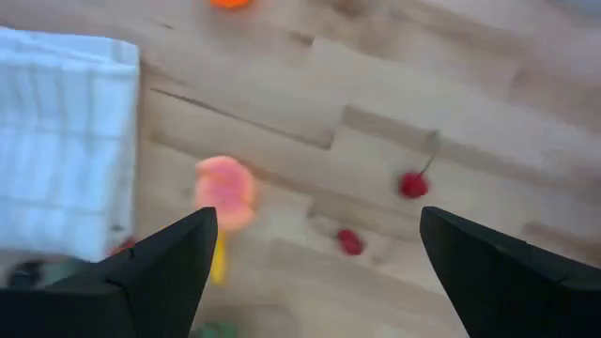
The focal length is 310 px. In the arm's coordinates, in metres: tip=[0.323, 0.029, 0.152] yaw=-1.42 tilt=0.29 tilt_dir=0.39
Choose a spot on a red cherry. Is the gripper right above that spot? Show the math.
Red cherry: at (351, 243)
Spot straight below the gripper: (324, 174)
Gap right in the image ≈ 0.024 m
Gap up in the image ≈ -0.057 m
Image right, in the arm's axes = (cos(yaw), sin(yaw)) = (cos(-1.42), sin(-1.42)) = (0.150, -0.989)
Image up, in the arm's axes = (-sin(yaw), cos(yaw)) = (0.989, 0.150)
Move = gap right * image right + gap up * image up = 0.024 * (0.150, -0.989) + (-0.057) * (0.989, 0.150) = (-0.053, -0.032) m
New position = tip + move = (0.323, 0.029) + (-0.053, -0.032) = (0.270, -0.003) m
Distance to move = sqrt((-0.053)^2 + (-0.032)^2) = 0.062 m
Lined up (within 0.02 m)? 0.062 >= 0.02, so no
